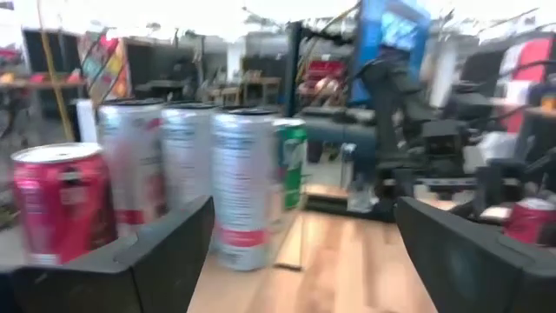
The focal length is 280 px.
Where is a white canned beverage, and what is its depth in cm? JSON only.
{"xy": [244, 150], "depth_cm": 23.8}
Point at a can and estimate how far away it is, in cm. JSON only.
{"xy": [186, 116], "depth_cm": 25.3}
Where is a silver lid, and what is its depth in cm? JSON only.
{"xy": [61, 152], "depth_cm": 21.8}
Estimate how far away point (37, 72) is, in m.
3.647
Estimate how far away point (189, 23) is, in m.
4.716
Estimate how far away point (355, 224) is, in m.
0.667
